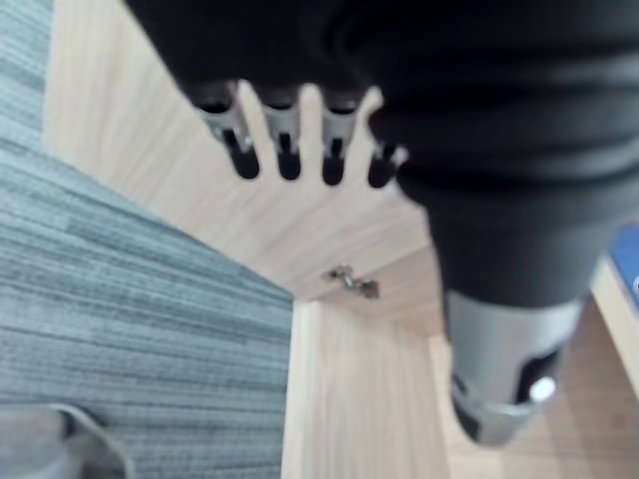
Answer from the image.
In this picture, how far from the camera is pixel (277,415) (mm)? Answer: 477 mm
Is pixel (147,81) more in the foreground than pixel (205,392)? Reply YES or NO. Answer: YES
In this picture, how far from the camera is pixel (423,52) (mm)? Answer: 44 mm
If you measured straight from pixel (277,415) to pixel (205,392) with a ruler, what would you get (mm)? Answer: 123 mm
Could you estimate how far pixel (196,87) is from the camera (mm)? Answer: 83 mm
